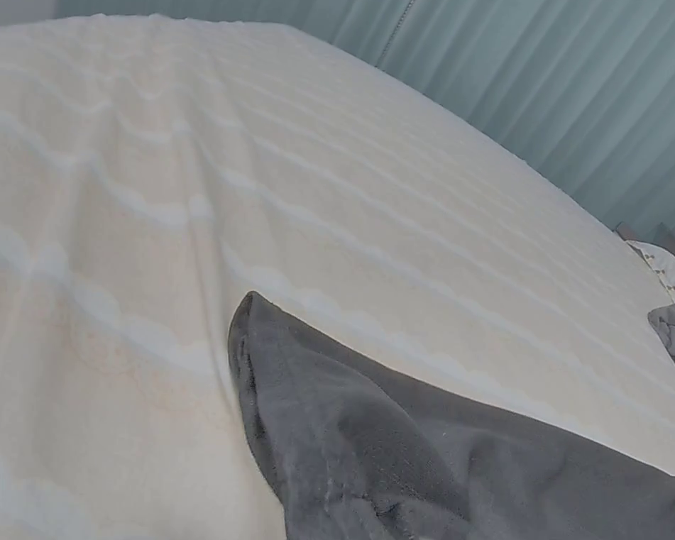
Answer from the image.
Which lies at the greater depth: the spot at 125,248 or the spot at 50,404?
spot at 125,248
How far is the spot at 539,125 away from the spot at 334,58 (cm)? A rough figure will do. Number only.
91
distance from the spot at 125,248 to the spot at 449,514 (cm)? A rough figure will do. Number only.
18
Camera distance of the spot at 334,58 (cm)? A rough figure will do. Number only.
94
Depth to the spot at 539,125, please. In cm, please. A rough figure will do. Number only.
136
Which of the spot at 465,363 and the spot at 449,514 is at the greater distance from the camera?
spot at 465,363
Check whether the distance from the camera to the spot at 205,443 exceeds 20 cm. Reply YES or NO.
NO
